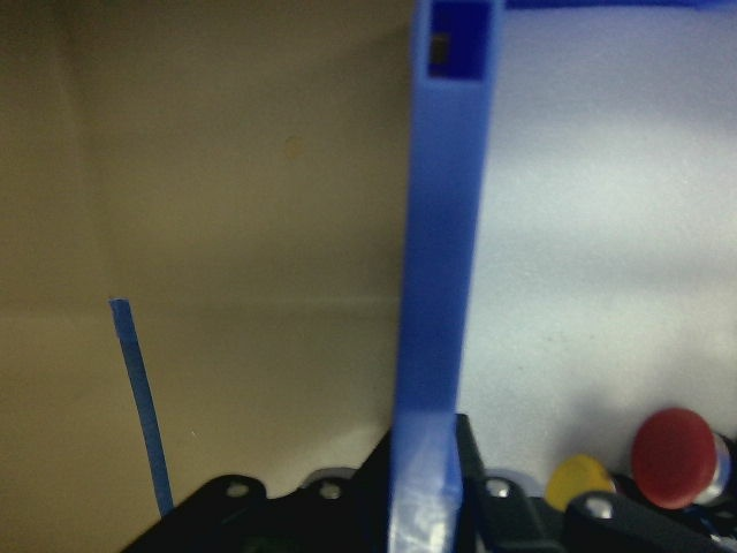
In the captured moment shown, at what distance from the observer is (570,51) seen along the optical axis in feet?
0.654

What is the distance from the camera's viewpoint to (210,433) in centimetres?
28.4

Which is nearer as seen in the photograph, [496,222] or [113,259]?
[496,222]

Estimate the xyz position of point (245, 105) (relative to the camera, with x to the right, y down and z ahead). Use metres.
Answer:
(-0.053, -0.071, 0.220)

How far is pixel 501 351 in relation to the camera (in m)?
0.243

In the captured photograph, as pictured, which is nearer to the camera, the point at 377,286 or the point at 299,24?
the point at 299,24

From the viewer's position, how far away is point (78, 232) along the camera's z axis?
0.247 m

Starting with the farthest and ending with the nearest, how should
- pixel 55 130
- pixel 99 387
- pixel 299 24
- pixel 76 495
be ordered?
pixel 76 495 → pixel 99 387 → pixel 55 130 → pixel 299 24

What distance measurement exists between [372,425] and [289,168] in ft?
0.441

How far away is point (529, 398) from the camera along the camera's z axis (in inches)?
9.86

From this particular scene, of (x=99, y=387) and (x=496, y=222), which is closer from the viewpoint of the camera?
(x=496, y=222)

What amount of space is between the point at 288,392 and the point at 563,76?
0.190m

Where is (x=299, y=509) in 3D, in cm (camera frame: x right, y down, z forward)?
(-1.5, 4.6, 10.6)

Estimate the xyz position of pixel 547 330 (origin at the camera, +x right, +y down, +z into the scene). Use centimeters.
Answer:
(7.8, 2.4, 23.8)

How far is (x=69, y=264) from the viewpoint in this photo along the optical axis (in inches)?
9.99

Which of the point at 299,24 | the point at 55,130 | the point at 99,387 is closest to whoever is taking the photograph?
the point at 299,24

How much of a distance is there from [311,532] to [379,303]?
0.496ft

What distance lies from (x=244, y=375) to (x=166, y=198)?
9.4cm

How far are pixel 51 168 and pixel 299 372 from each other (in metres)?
0.146

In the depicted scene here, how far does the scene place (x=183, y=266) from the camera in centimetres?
24.9

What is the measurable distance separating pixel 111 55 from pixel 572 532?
23.2 centimetres

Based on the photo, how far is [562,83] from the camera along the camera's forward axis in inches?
8.02

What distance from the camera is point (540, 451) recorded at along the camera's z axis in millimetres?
259
